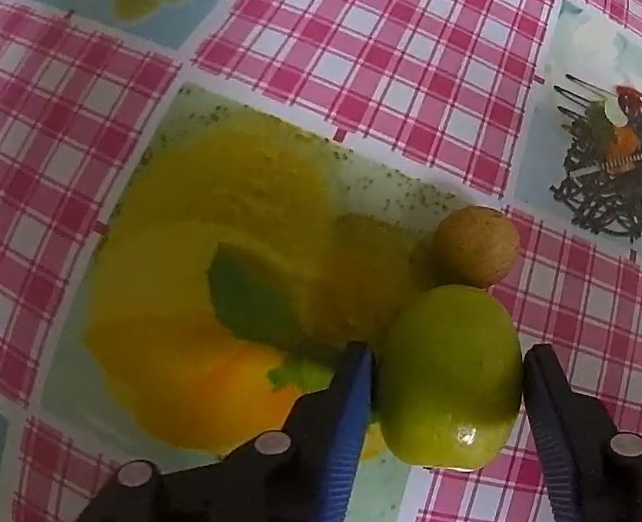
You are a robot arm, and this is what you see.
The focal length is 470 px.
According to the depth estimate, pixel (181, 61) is 150 millimeters from the camera.
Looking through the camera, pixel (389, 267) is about 144 millimeters away.
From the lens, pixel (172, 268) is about 136 millimeters away.
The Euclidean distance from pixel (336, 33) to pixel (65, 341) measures 139 millimeters.
